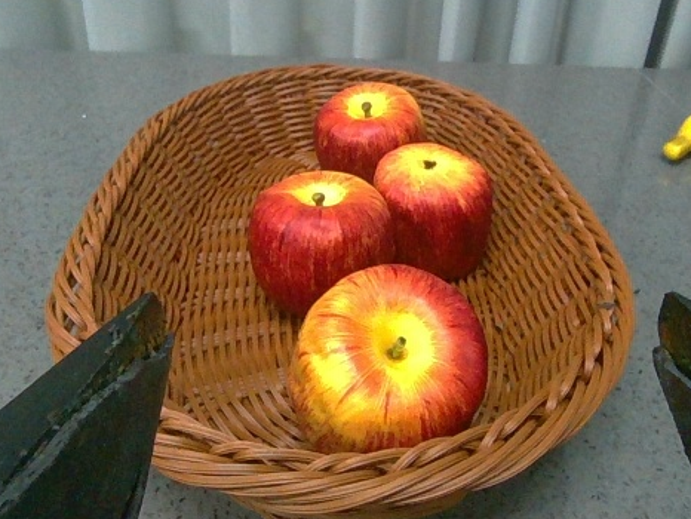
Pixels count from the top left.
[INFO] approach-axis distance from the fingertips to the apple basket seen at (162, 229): 188 millimeters
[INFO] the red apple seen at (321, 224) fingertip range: 159 millimeters
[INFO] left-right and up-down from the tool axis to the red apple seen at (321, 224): left by 20 millimeters; down by 78 millimeters
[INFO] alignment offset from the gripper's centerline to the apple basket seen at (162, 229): left by 110 millimeters; down by 116 millimeters
